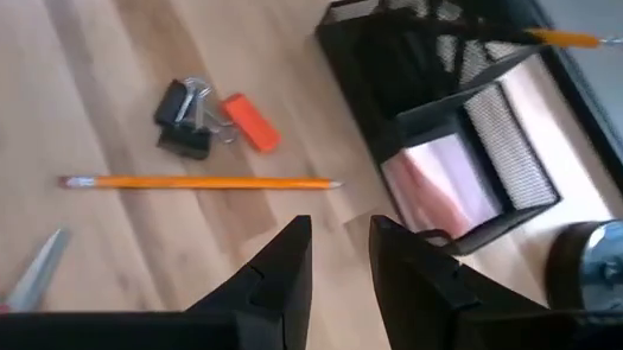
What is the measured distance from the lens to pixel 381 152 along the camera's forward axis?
29.9cm

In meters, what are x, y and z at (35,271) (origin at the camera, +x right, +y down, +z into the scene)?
(-0.162, 0.056, 0.227)

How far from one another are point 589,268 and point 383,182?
17.7 cm

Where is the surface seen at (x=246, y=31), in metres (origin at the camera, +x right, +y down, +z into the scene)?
(-0.053, -0.116, 0.309)

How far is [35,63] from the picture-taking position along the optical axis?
10.18 inches

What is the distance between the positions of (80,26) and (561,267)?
0.417 m

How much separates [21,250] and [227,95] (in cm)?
16.3

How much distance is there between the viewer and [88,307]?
232 mm

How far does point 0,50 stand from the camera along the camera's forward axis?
255 mm

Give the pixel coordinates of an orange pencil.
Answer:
[564,36]

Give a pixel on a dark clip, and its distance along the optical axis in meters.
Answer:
(184, 106), 0.265 meters

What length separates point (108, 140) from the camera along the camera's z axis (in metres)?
0.259

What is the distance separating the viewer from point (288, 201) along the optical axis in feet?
0.927

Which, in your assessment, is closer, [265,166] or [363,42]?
[265,166]

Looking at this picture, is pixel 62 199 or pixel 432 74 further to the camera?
pixel 432 74

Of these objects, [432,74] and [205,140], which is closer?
[205,140]

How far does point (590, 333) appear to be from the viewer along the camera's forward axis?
3.7 cm

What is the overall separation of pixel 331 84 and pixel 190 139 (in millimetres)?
124

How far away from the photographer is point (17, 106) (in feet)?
0.817
